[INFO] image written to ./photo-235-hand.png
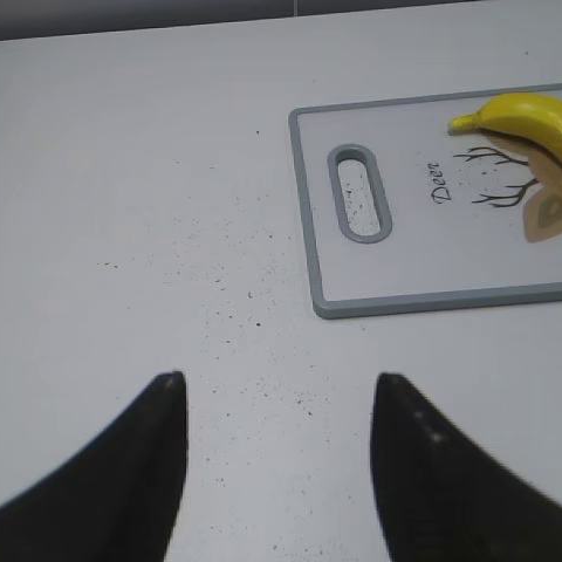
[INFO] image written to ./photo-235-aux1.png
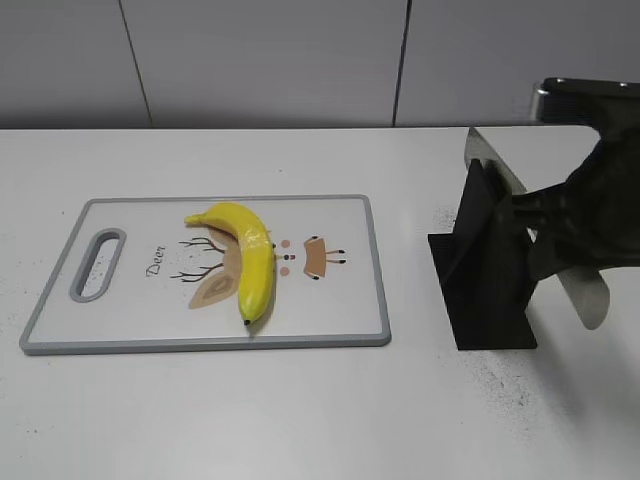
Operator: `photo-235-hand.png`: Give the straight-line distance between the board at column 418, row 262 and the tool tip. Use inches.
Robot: It measures 11.8 inches.
